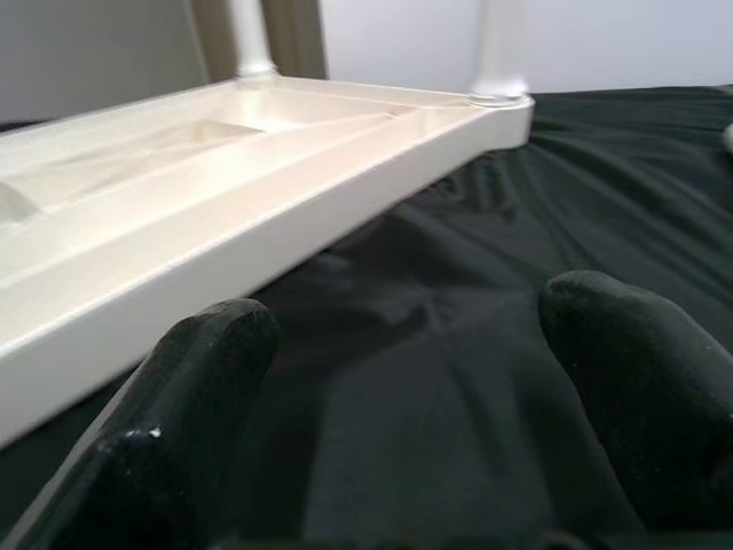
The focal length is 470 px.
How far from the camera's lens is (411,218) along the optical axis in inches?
9.62

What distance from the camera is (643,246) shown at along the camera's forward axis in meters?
0.207

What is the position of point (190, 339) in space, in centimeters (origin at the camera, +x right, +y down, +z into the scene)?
(-2.8, 1.1, 7.4)

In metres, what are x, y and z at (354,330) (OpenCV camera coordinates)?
(-0.005, 0.023, 0.174)

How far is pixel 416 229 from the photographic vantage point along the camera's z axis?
0.772 feet

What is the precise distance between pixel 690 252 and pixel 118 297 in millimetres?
225

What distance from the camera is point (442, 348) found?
0.164 metres

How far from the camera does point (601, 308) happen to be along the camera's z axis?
0.079 meters

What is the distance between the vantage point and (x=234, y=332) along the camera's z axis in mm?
80

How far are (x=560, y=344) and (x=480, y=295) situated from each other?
0.094 metres

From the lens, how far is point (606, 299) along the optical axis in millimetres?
80

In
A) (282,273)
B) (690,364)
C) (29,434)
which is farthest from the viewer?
(282,273)

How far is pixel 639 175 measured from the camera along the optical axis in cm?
27.0

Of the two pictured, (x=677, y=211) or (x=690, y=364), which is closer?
(x=690, y=364)

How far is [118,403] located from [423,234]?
183mm

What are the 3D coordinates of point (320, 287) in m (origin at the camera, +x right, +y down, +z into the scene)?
(-0.021, 0.007, 0.199)

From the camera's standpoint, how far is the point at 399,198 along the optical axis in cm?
25.6

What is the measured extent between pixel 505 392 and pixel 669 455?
0.085 m

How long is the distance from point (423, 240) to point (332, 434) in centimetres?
11.5

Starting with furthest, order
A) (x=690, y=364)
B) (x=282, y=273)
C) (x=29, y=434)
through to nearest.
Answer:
(x=282, y=273) > (x=29, y=434) > (x=690, y=364)

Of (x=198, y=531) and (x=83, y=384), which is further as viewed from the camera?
(x=83, y=384)

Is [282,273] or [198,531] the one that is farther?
[282,273]

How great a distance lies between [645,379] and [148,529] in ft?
0.235
